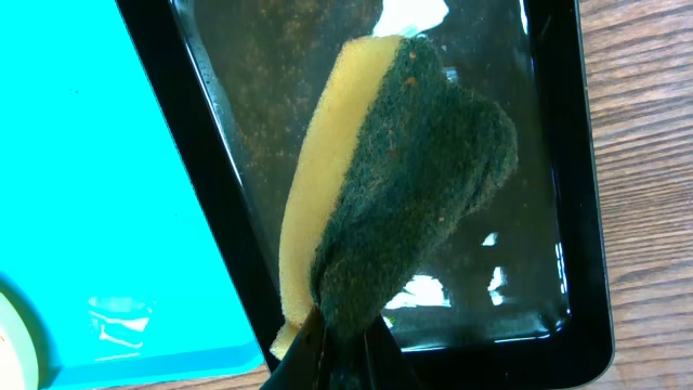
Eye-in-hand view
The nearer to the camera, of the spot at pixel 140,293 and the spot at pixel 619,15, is the spot at pixel 619,15.
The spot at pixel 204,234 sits 23.7 cm from the camera.
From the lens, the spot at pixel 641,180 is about 17.9 cm away.
